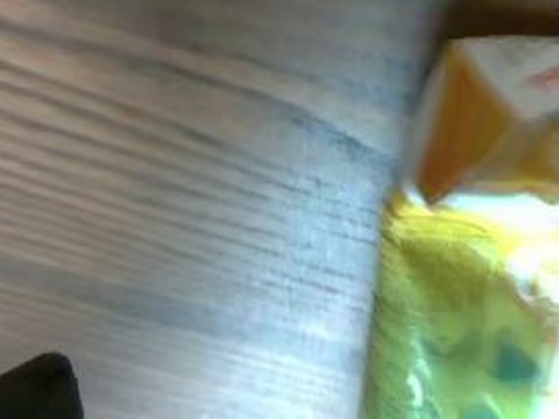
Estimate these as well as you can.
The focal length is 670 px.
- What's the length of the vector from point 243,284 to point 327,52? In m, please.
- 0.068 m.
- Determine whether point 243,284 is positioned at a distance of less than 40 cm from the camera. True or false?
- True.
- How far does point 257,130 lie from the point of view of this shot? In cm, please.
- 14.8 cm.
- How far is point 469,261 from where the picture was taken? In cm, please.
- 10.9 cm.
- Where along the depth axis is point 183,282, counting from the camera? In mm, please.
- 180 mm.
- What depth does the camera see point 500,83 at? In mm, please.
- 102 mm.
